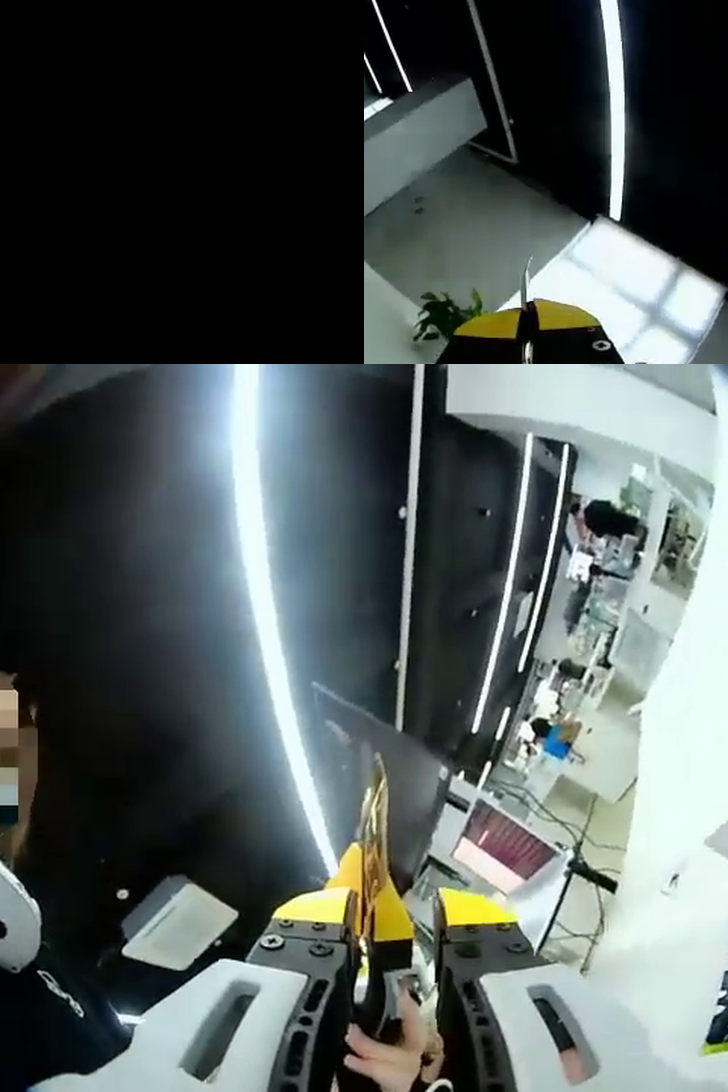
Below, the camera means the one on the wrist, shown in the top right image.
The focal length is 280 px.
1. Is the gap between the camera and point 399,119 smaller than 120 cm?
No.
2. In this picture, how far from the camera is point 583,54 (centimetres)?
The camera is 221.7 cm from point 583,54.
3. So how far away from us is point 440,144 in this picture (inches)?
Around 123.8 in.
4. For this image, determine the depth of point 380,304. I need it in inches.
Around 36.1 in.
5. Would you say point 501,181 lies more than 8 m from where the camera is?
No.
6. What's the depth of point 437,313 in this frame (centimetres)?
Depth: 96.8 cm.
